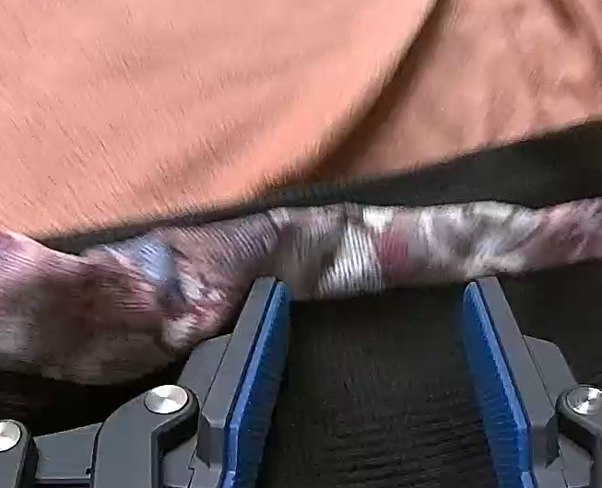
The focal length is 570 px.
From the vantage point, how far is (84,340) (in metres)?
0.110

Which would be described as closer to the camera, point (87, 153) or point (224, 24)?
point (87, 153)

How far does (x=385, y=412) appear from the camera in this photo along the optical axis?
13.9 cm

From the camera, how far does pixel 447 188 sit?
0.538ft

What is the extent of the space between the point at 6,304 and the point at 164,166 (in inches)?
2.60

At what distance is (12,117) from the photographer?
14.2 cm

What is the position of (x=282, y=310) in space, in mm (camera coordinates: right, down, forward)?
(-4, 14, 120)

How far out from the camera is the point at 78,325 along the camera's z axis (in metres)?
0.109

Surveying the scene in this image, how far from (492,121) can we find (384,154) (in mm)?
51

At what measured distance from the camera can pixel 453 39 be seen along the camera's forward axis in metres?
0.200

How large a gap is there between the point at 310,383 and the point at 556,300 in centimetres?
8.0

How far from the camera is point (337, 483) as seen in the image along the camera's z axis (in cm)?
13.1

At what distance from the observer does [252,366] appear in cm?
9.8

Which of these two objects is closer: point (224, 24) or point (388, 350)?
point (388, 350)

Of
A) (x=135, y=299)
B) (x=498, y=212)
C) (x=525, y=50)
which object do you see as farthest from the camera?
(x=525, y=50)

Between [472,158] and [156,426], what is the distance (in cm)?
12.9

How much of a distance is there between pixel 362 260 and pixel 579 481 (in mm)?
83

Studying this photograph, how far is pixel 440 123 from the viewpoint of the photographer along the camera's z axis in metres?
0.187

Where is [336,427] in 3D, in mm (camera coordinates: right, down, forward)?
(8, 46, 135)

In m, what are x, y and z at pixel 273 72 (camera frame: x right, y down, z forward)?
(-0.009, -0.054, 0.173)

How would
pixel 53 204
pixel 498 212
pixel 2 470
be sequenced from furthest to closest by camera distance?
pixel 498 212 → pixel 53 204 → pixel 2 470

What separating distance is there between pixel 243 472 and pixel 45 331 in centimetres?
5.0

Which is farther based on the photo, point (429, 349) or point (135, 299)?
point (429, 349)
